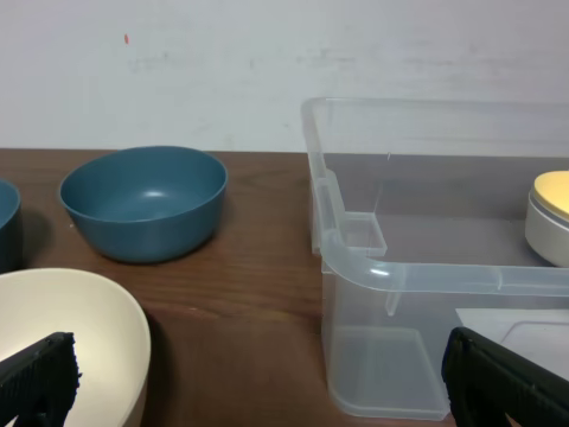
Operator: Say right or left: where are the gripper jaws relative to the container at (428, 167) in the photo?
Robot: Left
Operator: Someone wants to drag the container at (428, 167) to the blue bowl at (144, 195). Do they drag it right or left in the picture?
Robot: Left
